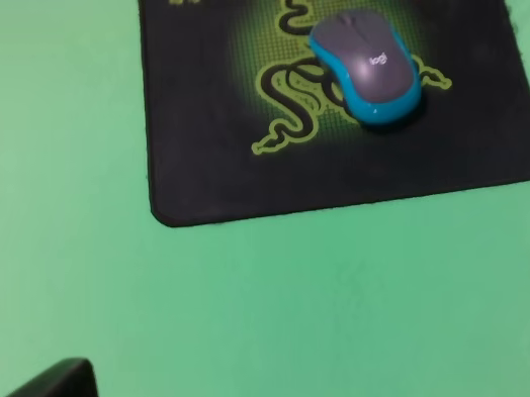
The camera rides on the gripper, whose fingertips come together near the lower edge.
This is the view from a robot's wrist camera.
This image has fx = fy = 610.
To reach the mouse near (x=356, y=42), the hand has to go right.
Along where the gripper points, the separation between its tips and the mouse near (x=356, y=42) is 13 in.
